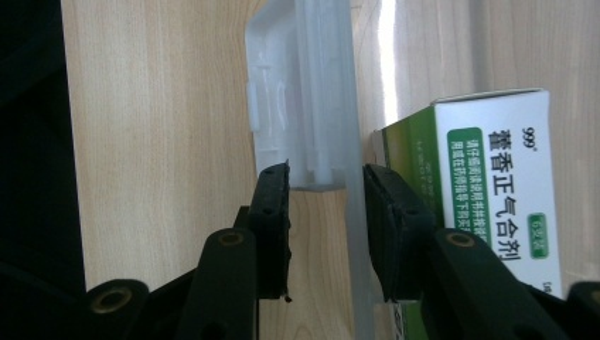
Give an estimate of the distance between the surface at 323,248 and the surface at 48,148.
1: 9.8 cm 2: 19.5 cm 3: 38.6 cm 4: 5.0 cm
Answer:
2
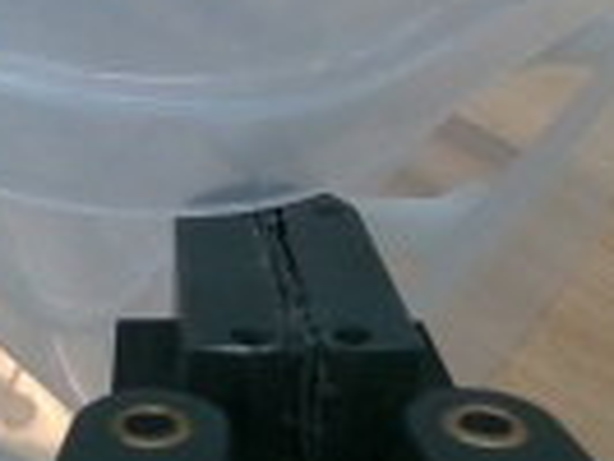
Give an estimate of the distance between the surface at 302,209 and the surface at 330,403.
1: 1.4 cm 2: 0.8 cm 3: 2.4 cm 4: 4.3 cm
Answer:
4
